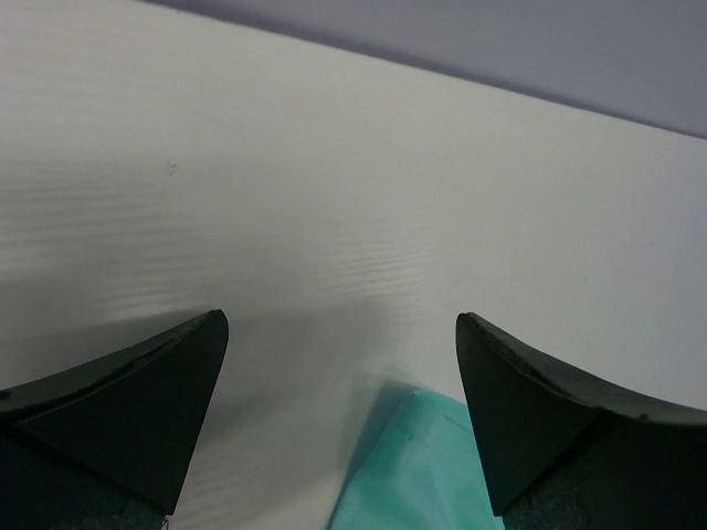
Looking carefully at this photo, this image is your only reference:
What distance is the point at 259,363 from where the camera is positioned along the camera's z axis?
0.162m

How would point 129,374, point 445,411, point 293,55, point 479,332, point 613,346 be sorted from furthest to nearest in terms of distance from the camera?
point 613,346 → point 445,411 → point 293,55 → point 479,332 → point 129,374

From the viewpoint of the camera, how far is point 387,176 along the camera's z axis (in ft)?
0.640

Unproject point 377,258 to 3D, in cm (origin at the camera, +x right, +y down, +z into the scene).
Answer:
(1.1, -0.5, 19.2)

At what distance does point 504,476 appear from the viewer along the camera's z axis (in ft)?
0.335

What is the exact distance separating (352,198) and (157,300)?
8.7cm

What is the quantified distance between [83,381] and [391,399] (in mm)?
136

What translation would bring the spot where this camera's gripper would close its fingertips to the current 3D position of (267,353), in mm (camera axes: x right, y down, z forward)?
(-26, 15, 14)

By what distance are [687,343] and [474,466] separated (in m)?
0.271

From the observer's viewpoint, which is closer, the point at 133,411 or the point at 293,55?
the point at 133,411

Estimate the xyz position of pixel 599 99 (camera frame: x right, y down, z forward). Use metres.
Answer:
(0.160, -0.109, 0.276)

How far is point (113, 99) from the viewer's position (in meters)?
0.136

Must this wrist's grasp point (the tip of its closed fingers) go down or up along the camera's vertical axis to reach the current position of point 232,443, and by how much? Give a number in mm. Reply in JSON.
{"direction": "down", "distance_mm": 46}

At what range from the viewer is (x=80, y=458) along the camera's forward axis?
0.075 m

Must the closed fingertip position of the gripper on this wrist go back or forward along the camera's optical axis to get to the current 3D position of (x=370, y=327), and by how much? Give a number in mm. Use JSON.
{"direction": "forward", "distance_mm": 40}

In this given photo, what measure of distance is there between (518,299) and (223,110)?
0.599ft

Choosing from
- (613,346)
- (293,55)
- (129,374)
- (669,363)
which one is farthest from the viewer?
(669,363)

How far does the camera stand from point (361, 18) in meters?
0.172

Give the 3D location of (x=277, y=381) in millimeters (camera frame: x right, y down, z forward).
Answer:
(-28, 43, 166)

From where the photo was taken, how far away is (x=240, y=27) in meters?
0.159

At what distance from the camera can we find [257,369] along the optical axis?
16.2 cm

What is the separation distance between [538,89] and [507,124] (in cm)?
3.3

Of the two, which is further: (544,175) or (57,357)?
(544,175)

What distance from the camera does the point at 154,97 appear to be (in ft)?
0.468

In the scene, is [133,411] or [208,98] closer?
[133,411]

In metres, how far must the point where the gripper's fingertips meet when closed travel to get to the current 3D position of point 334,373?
0.039

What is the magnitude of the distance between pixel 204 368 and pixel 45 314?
48 millimetres
